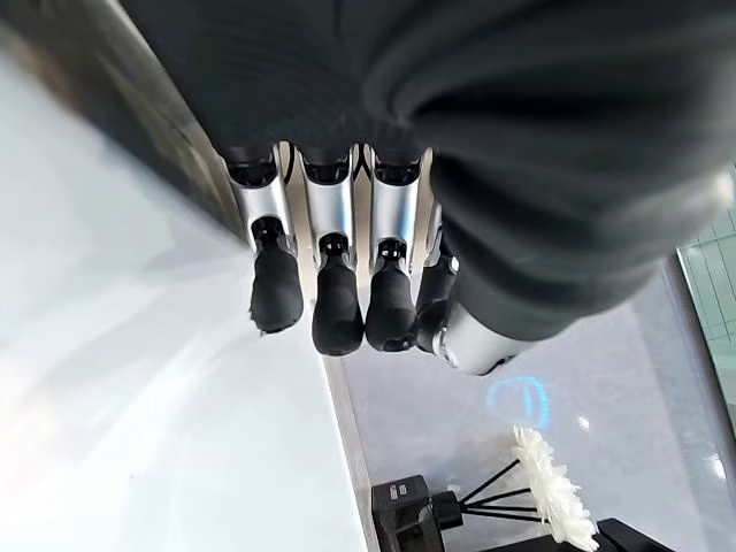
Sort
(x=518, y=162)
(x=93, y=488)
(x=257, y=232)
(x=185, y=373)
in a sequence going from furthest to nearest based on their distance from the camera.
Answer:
(x=257, y=232)
(x=185, y=373)
(x=93, y=488)
(x=518, y=162)

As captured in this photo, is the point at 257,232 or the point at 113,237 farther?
the point at 257,232

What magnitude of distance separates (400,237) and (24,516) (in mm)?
124

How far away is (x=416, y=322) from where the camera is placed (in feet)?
0.384

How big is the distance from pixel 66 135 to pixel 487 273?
0.306 ft

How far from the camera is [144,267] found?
0.337ft

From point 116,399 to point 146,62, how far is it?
9.3 centimetres

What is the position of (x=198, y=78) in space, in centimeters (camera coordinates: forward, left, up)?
(6.4, 3.2, 3.9)

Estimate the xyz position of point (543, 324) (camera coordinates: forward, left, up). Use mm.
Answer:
(80, -38, -6)

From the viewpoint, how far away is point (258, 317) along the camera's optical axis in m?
0.110

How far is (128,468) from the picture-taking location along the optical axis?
0.283ft

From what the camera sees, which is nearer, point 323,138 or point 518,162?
point 518,162

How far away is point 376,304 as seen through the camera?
120mm

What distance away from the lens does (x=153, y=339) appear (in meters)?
0.081

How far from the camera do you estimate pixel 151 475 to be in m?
0.094

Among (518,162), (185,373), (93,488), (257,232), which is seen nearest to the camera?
(518,162)

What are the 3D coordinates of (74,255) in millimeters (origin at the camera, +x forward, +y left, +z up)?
(79, 67, 9)

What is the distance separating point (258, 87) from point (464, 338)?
76mm

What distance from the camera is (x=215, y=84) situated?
0.211 ft

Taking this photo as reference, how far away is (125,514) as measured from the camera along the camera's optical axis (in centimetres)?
9.2

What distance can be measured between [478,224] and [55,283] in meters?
0.088

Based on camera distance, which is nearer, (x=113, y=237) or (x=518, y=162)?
(x=518, y=162)

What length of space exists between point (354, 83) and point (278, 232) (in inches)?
2.79
